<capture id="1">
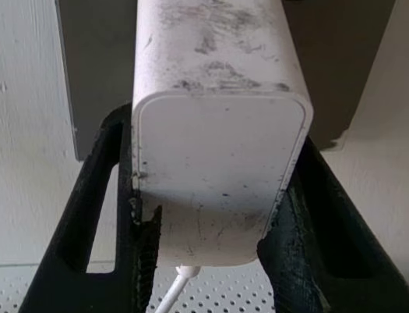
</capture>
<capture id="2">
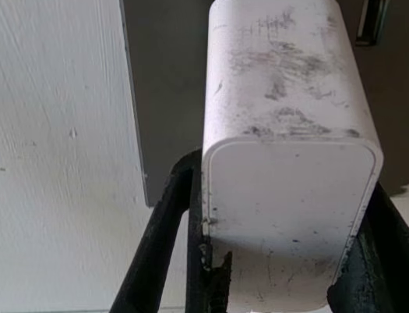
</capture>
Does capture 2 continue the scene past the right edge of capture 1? no
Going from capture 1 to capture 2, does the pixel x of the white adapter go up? yes
